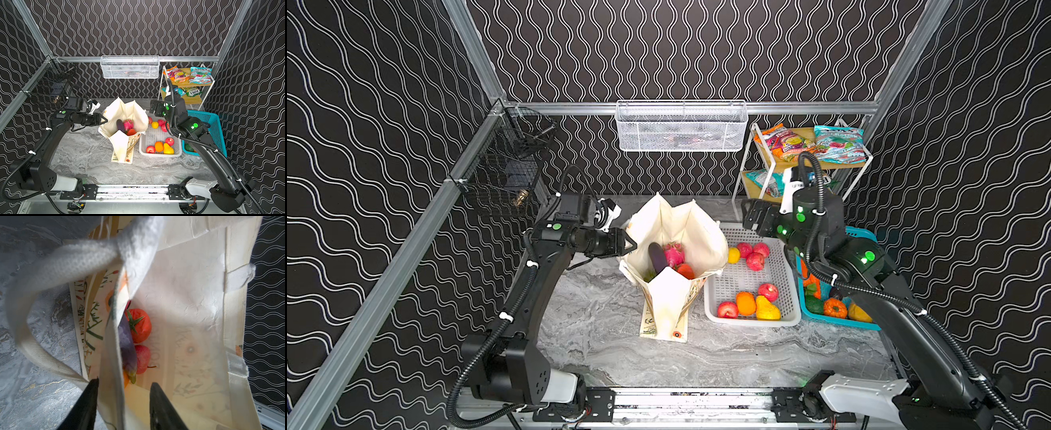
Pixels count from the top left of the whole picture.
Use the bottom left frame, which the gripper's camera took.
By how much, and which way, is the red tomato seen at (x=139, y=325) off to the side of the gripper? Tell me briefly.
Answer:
About 1.1 inches to the right, I think.
